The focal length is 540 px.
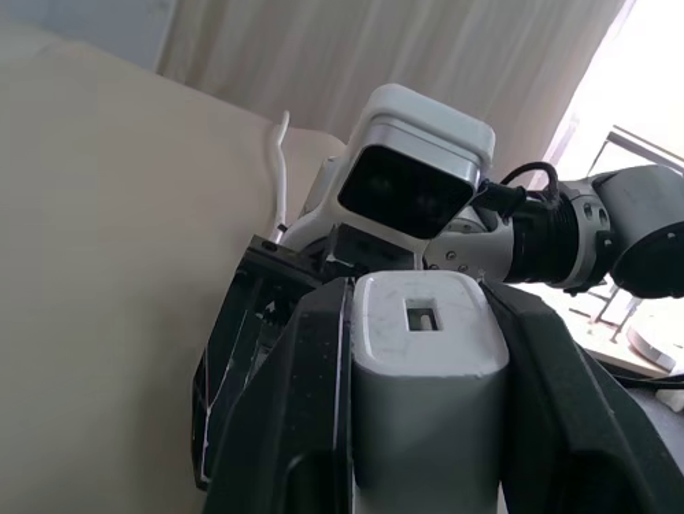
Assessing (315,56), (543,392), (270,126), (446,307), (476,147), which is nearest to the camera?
(543,392)

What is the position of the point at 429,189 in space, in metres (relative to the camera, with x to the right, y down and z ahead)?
(0.028, -0.022, 0.173)

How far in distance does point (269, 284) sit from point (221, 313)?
0.021 metres

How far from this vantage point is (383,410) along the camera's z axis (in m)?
0.072

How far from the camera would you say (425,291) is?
0.090m

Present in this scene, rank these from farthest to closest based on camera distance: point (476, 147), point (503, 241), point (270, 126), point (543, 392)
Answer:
point (270, 126) → point (503, 241) → point (476, 147) → point (543, 392)

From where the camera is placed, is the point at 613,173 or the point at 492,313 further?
the point at 613,173

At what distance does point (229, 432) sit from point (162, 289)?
8.00 inches

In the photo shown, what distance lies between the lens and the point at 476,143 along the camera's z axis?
0.175 m

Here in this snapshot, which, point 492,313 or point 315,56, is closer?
point 492,313

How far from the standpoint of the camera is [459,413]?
0.239 ft

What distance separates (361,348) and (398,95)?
0.121 m

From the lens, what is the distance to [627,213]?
0.294 metres

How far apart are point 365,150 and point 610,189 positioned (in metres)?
0.204

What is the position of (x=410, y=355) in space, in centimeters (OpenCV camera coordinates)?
(0.9, 1.3, 7.4)

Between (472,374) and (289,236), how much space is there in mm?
155

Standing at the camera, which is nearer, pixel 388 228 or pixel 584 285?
pixel 388 228

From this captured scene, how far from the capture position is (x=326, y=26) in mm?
1008

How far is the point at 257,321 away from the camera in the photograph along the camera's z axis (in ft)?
0.595

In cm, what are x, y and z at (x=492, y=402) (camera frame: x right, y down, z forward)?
(2.1, 2.0, 7.3)

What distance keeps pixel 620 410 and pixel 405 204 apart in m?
0.124

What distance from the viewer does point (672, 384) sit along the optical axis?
1.098 feet

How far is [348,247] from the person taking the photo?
0.192 m
